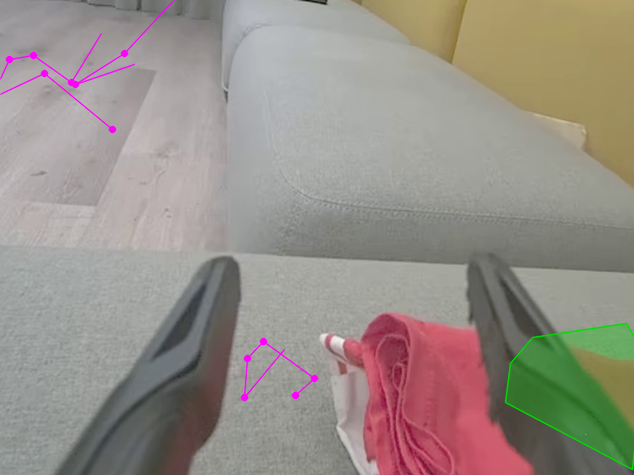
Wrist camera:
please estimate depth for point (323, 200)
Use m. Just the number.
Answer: 0.7
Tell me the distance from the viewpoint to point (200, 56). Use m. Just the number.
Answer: 2.6
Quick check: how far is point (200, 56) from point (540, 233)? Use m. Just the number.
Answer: 2.3
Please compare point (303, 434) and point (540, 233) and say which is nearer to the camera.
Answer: point (303, 434)
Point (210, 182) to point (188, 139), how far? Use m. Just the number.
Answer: 0.3
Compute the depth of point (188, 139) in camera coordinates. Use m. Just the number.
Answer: 1.7
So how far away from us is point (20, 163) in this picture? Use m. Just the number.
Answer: 1.4
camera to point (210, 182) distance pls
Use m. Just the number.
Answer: 1.5
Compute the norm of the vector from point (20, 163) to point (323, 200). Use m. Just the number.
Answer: 1.0
